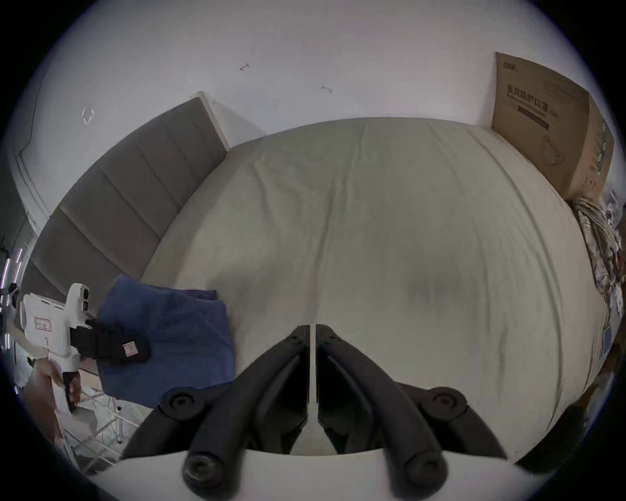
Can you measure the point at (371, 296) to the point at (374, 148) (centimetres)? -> 45 cm.
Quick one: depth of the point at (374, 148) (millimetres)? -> 478 mm.
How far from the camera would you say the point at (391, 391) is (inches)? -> 2 in.
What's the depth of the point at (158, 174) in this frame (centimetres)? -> 46 cm.
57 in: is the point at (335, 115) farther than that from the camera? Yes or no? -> No.
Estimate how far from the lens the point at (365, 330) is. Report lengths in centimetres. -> 21 cm.
